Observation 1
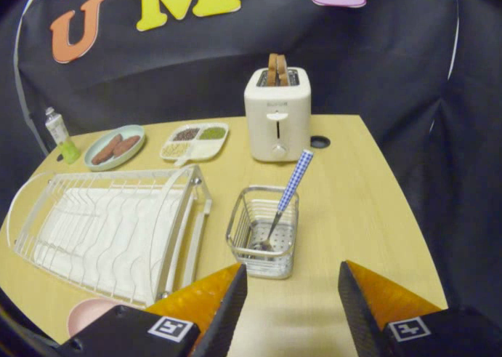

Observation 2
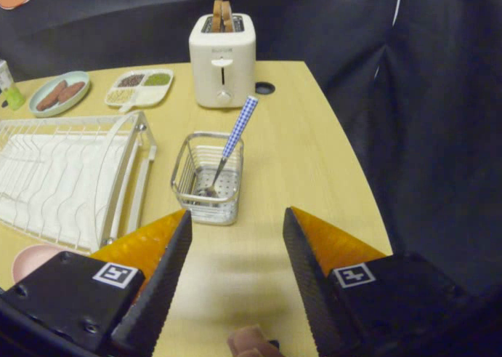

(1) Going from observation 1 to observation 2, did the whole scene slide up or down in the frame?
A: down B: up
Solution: B
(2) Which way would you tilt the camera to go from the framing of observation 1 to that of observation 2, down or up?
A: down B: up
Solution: A
